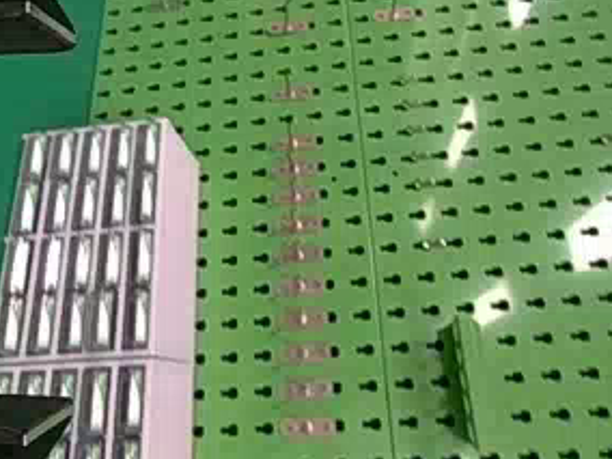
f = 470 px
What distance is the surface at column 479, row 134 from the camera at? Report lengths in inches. Around 30.0 in
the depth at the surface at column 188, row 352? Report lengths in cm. Around 66.8 cm
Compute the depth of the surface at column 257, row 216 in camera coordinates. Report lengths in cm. Around 75.6 cm
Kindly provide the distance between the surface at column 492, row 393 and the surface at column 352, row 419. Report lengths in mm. Around 192 mm
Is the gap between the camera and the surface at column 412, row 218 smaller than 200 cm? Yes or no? Yes
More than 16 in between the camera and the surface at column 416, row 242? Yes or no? Yes
